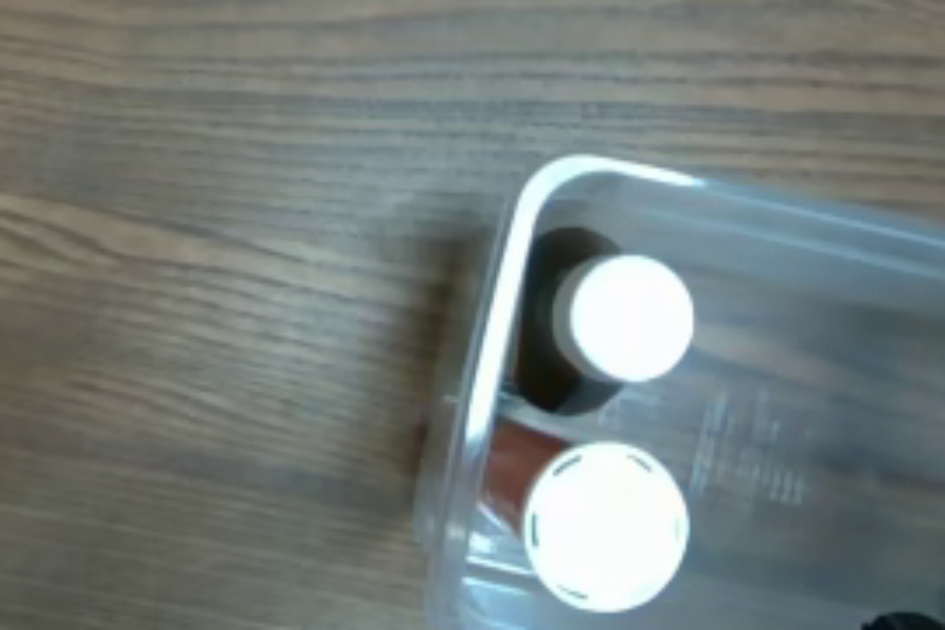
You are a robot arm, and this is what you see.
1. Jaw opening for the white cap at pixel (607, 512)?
about 0.034 m
